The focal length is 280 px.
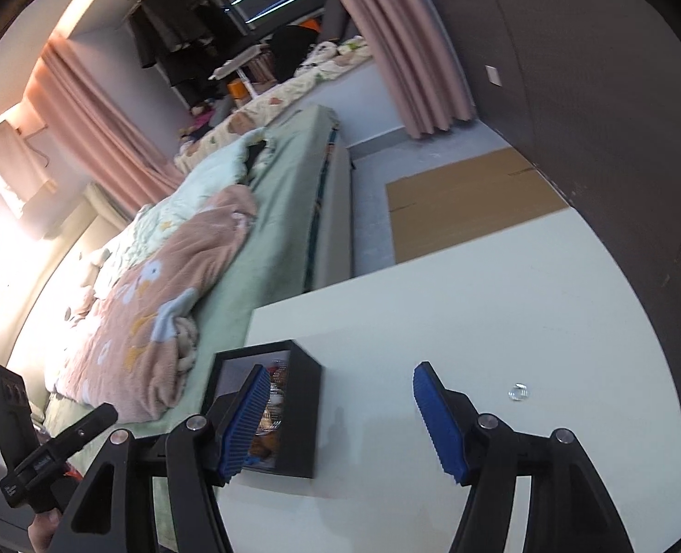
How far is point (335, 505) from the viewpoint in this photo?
178 millimetres

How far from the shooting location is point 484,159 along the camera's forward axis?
113.3cm

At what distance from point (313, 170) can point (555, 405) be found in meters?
0.900

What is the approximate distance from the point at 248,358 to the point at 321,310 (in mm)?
104

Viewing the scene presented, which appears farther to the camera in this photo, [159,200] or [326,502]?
[159,200]

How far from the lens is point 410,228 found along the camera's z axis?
41.90 inches

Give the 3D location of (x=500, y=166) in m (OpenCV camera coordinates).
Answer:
(0.703, -0.497, 1.049)

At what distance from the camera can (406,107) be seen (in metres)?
1.305

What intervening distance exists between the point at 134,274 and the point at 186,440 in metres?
0.990

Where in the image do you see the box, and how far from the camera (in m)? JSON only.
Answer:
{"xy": [301, 411], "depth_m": 0.220}

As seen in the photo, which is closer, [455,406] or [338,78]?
[455,406]

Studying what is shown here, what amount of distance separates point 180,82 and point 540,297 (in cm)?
235.2

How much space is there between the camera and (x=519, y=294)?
22.5cm

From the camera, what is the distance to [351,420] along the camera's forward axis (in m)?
0.229

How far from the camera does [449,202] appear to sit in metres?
1.055

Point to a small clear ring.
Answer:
(519,392)

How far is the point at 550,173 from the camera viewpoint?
2.684 feet

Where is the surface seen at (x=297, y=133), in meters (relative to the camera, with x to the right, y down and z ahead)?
(-0.175, -0.586, 1.048)
